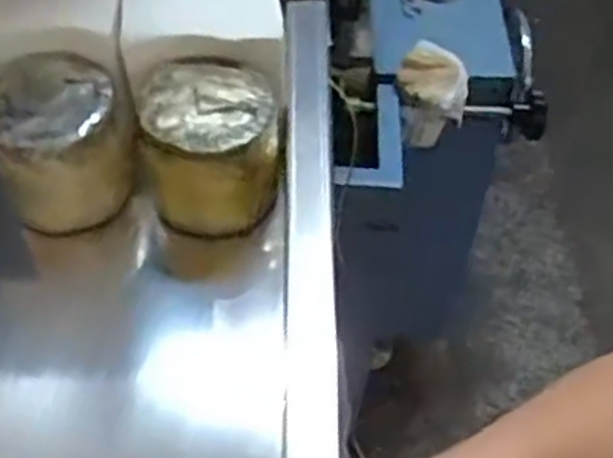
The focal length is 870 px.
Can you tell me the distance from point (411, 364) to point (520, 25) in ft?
2.39

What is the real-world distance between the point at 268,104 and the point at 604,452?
0.32 meters

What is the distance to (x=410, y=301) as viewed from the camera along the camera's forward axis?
169.9 cm

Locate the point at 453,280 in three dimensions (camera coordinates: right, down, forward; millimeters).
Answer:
(295, 103, 1735)

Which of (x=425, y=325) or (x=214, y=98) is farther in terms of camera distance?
(x=425, y=325)

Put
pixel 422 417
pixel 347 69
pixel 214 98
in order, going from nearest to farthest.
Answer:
pixel 214 98
pixel 347 69
pixel 422 417

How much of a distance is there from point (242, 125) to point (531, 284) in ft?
4.20

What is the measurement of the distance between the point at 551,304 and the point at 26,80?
1329mm

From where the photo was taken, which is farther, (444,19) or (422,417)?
(422,417)

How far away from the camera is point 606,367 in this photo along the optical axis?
452 mm

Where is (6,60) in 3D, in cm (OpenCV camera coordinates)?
(-21.1, -12.0, 62.4)

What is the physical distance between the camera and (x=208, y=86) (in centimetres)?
61.6

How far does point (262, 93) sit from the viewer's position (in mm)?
613

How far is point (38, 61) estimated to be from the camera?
2.089 feet

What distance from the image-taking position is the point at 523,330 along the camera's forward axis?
170.9cm

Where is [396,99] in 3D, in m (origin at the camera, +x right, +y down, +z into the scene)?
(0.101, -0.144, 0.963)

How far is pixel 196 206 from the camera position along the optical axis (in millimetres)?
651

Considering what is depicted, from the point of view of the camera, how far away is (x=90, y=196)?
0.64 meters

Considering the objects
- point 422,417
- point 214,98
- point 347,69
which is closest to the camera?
point 214,98

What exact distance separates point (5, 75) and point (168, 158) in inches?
5.25

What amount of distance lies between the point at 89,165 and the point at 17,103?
68 millimetres

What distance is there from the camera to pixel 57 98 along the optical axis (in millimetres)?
613

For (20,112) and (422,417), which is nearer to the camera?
(20,112)
